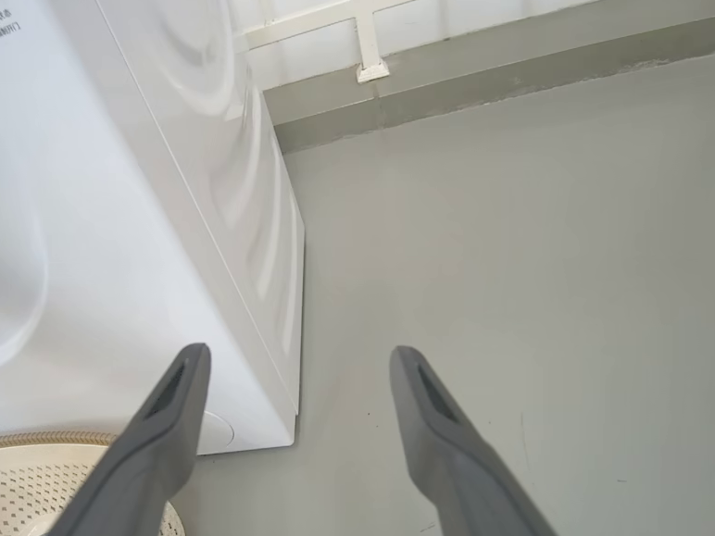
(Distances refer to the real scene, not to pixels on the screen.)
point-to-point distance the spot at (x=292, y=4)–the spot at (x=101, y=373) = 0.854 m
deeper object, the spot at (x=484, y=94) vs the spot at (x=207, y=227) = the spot at (x=484, y=94)
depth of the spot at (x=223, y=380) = 0.379 m
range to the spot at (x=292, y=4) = 0.938 m
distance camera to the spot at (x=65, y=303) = 0.311 m
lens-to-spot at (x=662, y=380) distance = 0.466 m
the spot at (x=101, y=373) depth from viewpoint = 0.366 m
